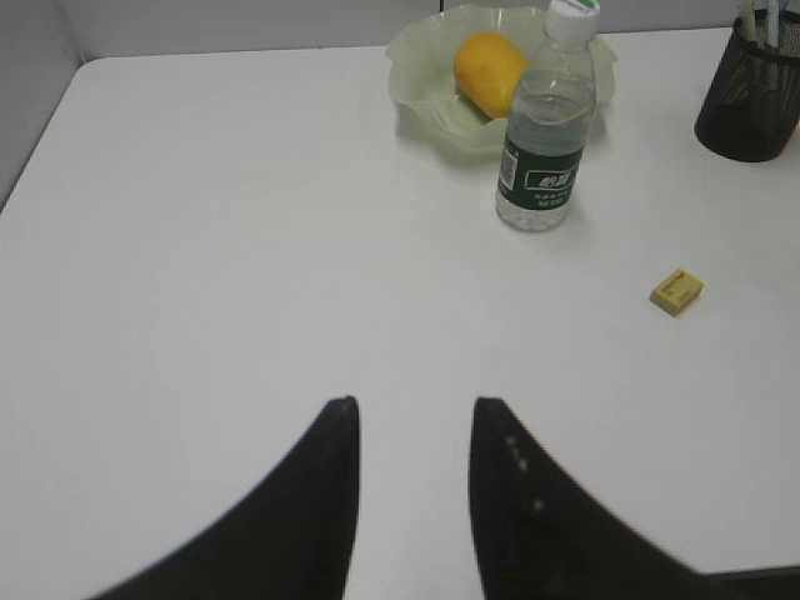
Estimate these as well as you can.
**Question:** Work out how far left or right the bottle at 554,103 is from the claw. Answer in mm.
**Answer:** Right by 98 millimetres.

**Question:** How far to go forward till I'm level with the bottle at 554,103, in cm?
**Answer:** About 32.8 centimetres.

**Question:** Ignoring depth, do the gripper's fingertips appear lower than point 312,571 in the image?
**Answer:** No.

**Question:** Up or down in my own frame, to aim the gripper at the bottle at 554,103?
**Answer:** Up.

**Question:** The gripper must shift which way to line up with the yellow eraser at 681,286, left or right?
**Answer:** Right.

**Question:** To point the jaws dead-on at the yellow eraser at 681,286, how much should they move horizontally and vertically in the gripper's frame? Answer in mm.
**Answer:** Right by 194 millimetres / down by 87 millimetres.

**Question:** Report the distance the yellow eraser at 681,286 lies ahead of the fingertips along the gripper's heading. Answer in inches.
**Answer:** About 12.1 inches.

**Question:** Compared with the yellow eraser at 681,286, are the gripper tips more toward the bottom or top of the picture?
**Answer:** Bottom.

